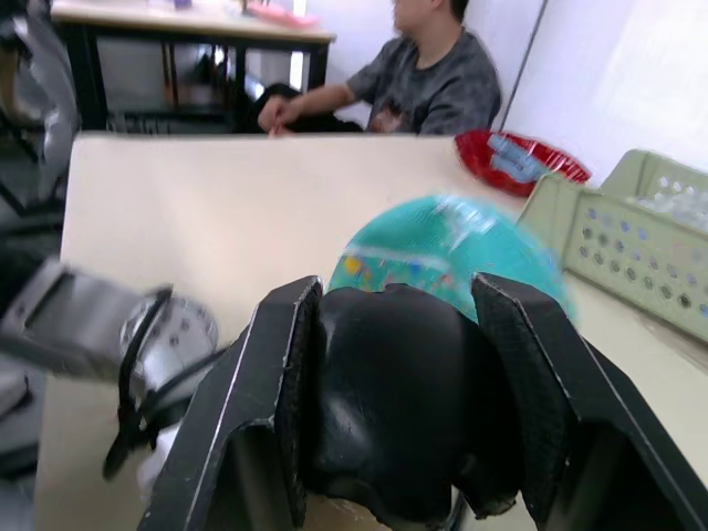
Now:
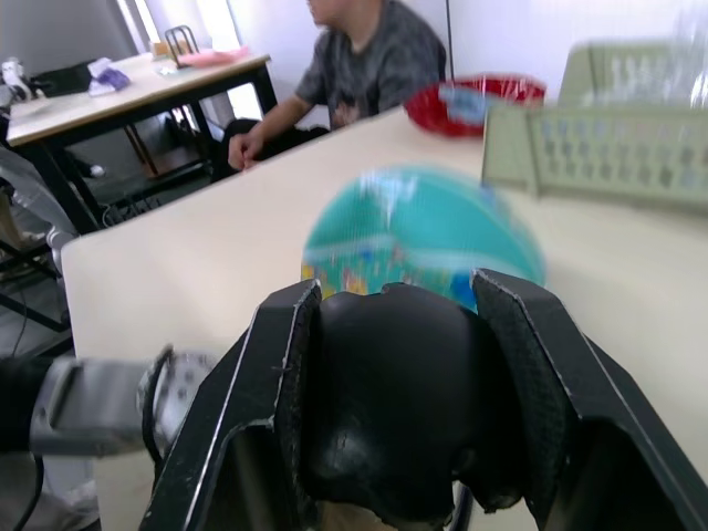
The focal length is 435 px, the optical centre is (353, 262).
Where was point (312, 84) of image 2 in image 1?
[366, 80]
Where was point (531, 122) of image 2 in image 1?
[580, 201]
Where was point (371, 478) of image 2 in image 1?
on the gripper
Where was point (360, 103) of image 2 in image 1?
[404, 116]
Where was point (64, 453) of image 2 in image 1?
[25, 356]
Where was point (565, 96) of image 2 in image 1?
[608, 190]
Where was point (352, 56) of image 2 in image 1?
[415, 71]
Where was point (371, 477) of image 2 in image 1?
on the gripper
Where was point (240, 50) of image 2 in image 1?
[311, 20]
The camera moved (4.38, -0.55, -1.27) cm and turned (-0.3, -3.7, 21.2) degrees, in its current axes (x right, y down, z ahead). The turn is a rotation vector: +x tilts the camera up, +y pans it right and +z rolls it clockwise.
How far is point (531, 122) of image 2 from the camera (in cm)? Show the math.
Same point in image 1: (580, 201)
Lens distortion: small
With the camera's turn undone = (580, 201) rotated by (0.3, 3.7, -21.2) degrees = (577, 111)
Shift in x = 577 - 531 = 46 px
Pixels from centre = 577 - 353 = 224 px
Depth = (focal length * move right - pixels from centre * move ahead) / shift = (435 * 4.38 - 224 * (-1.27)) / 46 = (1905.3 - (-284.48)) / 46 = 2189.78 / 46 = 47.6 cm
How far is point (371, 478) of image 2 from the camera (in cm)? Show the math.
Same point in image 1: it moves with the camera, so can't triangulate
Depth by eye ~ 6.3 cm
